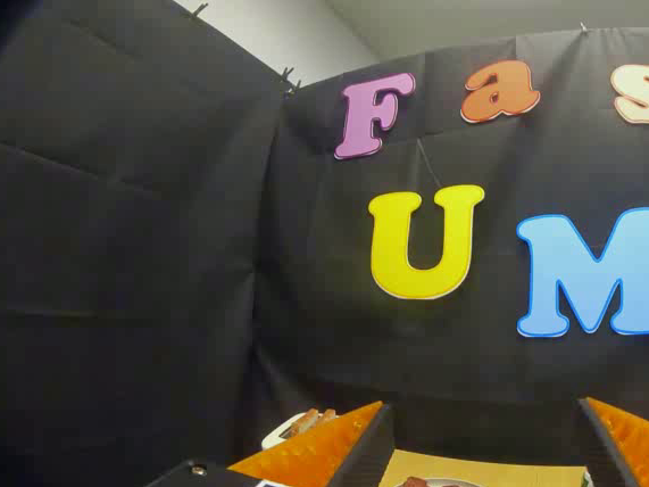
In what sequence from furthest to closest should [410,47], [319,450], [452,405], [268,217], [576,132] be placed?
[410,47] → [268,217] → [452,405] → [576,132] → [319,450]

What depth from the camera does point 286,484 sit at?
0.085 m

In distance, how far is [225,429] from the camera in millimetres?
950

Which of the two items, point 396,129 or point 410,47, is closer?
point 396,129

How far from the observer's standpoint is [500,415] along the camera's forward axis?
0.646 meters

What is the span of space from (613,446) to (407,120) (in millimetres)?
962

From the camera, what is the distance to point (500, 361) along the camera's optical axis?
0.665 m

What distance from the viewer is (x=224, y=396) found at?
98.6cm

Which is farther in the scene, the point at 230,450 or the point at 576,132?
the point at 230,450

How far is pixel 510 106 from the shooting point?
0.744 metres

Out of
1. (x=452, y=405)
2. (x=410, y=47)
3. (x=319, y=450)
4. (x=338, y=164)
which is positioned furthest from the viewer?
(x=410, y=47)

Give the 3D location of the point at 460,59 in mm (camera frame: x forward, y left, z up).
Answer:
(854, -311, 579)

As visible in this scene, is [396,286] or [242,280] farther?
[242,280]

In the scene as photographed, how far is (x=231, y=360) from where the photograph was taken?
40.72 inches

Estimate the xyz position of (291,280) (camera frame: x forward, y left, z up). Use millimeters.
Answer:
(1066, 98, -116)

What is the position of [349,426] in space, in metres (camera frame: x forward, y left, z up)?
(0.124, -0.003, -0.076)

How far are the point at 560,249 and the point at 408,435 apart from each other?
619mm

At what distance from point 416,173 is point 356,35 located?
142.2cm

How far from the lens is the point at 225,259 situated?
108.1cm

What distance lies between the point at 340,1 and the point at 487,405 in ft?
6.718

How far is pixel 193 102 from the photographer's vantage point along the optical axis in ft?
3.280

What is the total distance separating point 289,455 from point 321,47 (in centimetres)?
181.5

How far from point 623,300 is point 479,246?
331 mm
